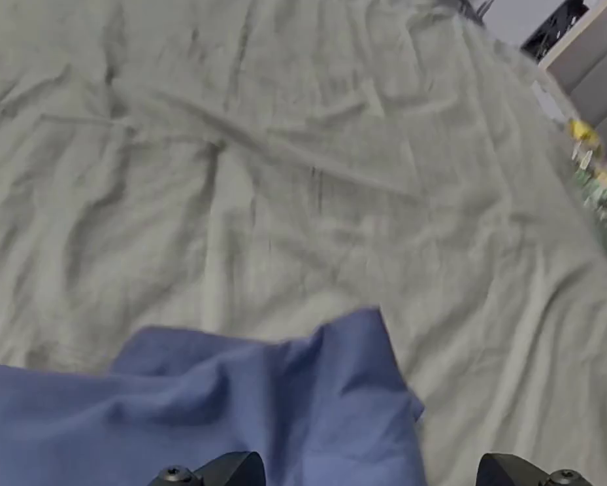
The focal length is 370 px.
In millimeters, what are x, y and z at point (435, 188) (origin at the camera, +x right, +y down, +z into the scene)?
(136, -60, 373)

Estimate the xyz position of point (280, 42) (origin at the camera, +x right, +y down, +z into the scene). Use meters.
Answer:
(-0.036, -0.244, 0.417)

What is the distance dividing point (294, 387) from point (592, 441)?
0.34 meters

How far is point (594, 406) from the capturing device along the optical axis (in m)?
0.30

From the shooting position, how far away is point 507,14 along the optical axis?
95.37 inches

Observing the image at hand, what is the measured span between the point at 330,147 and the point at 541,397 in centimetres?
31.0

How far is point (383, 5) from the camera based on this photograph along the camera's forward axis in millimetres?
639

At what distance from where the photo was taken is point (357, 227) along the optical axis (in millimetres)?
303

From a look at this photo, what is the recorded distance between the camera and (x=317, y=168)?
0.32 m

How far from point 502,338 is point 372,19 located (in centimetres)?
55.2

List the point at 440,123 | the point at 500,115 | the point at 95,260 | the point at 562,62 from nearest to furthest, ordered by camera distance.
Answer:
the point at 95,260
the point at 440,123
the point at 500,115
the point at 562,62

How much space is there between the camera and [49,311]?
190 mm

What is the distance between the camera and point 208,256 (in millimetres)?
244

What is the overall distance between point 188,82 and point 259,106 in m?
0.07

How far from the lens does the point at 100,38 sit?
1.058 ft

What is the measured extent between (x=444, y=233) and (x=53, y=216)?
12.92 inches

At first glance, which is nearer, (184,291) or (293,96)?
(184,291)

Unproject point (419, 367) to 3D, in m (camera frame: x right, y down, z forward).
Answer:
(0.084, 0.092, 0.253)

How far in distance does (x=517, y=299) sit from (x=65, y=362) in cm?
38.7

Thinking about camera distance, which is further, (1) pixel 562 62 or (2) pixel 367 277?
(1) pixel 562 62

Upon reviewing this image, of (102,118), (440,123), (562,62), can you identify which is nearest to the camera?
(102,118)

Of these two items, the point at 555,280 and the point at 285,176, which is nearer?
the point at 285,176

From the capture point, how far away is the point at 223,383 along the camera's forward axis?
0.20m
